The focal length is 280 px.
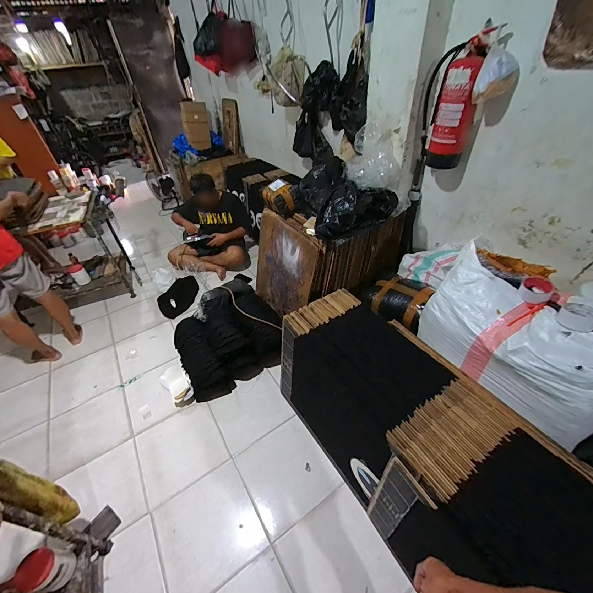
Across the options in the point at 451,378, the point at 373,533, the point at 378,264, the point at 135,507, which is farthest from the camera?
the point at 378,264

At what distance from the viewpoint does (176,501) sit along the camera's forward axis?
4.295ft

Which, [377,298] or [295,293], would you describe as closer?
[377,298]

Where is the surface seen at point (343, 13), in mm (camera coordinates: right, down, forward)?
(298, -1794, 1794)

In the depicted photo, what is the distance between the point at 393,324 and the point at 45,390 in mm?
2185

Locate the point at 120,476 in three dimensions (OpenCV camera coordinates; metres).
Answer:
(-0.876, 0.895, 1.406)

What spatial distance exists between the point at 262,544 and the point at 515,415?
1.100m

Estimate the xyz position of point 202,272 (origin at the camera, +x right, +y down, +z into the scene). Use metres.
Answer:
(-0.886, -0.224, 2.682)

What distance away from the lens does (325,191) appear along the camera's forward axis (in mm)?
1679

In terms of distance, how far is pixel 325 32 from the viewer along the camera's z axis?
184.1cm

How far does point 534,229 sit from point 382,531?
148.4 centimetres

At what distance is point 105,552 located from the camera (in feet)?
3.840

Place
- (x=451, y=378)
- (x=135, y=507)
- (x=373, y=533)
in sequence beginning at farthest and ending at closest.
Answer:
(x=135, y=507) > (x=373, y=533) > (x=451, y=378)

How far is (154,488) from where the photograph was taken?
1.351 m

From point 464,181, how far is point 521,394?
117.0cm

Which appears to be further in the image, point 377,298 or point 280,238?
point 280,238

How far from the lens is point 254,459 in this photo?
143.0cm

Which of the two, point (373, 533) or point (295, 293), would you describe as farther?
point (295, 293)

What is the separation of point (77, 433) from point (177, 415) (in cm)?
53.8

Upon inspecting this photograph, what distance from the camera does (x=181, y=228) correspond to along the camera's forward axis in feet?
8.634

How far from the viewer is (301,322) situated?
1.286 metres

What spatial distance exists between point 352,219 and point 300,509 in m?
1.385

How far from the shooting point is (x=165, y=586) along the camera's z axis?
1.100 meters
